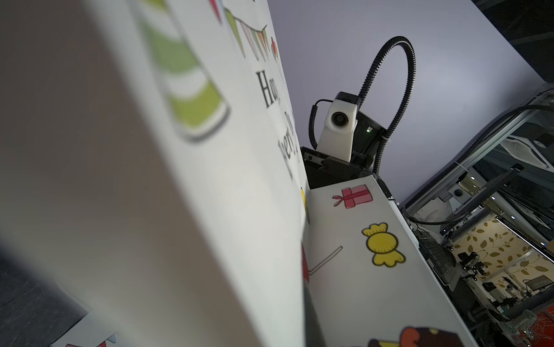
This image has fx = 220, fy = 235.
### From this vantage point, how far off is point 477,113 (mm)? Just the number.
622

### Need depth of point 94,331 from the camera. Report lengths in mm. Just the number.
387

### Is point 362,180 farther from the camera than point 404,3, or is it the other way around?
point 404,3

